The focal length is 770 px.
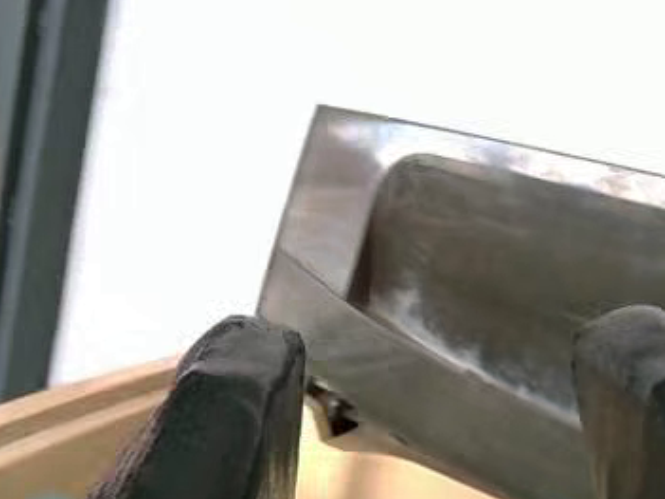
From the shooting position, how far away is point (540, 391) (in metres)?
0.376

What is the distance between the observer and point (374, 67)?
0.636 m

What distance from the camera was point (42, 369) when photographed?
847mm

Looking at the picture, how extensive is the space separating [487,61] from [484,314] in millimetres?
259

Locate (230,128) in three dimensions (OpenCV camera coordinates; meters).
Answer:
(-0.089, -0.107, 0.705)

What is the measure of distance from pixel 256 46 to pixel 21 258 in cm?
32.3

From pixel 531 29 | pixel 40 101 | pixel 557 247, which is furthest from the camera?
pixel 40 101

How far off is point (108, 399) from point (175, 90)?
0.419 metres

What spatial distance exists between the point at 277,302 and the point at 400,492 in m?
0.125

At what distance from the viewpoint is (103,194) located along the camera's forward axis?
796 millimetres

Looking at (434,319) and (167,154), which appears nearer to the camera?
(434,319)

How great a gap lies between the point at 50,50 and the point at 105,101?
0.065 m

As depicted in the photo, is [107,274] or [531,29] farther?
[107,274]

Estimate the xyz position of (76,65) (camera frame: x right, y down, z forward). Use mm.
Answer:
(-242, -174, 771)

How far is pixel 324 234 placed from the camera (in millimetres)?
433

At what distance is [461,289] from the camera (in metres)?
0.407

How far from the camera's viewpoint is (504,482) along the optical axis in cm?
37.8

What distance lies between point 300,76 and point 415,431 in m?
0.364

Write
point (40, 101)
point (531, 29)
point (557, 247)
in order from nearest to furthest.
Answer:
point (557, 247), point (531, 29), point (40, 101)

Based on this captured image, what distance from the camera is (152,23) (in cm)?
74.3

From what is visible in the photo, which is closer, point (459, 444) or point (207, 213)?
point (459, 444)

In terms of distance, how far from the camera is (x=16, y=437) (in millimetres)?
339

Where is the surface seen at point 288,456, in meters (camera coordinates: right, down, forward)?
(-0.004, 0.021, 0.080)
